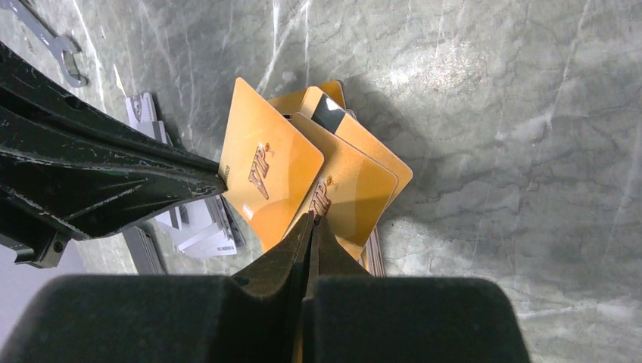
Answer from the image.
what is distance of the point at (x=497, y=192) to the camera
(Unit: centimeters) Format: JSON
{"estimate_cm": 11.8}
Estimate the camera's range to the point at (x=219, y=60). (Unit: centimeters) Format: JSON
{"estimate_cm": 18.8}
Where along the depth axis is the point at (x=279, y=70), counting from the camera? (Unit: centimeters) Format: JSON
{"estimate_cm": 16.3}
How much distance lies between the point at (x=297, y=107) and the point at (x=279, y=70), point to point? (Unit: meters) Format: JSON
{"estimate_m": 0.023}
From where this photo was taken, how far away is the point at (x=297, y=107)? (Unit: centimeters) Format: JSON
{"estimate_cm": 15.5}
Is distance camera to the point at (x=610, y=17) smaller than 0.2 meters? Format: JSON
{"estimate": true}
